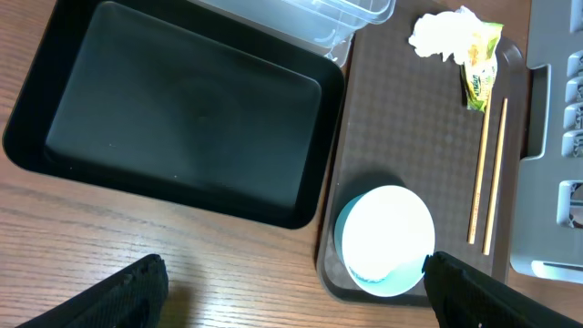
Which way must the white tissue move to reach the black tray at (177, 109), left or right?
left
The spot occupied by the brown serving tray at (412, 130) is where the white tissue at (444, 30) needs to end up; what move in the camera's left/right, up/down and forward/back directions gets it there? Use cm.
left 4.1, then down 13.3, then forward 0.7
Horizontally in the photo, is the path from the black tray at (177, 109) to the yellow-green-orange snack wrapper to the right or to the left?
right
The yellow-green-orange snack wrapper remains still. In the picture, must the brown serving tray at (412, 130) travel down or up to get to it?
up
Using the black tray at (177, 109) as the anchor, which vertical direction in the image is the white tissue? Answer up or down.
up
